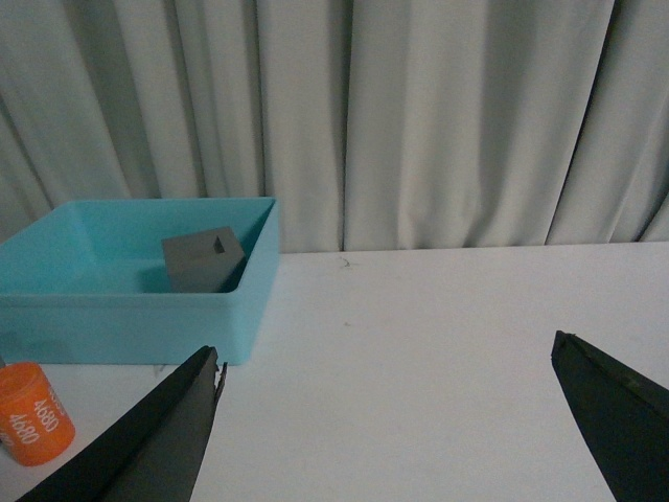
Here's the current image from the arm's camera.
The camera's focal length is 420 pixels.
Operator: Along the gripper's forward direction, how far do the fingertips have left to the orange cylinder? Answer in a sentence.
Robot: It's 148 millimeters.
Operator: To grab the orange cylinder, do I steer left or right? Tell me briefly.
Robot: Left.
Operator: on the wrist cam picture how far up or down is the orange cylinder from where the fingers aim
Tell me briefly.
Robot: Approximately 221 millimeters down.
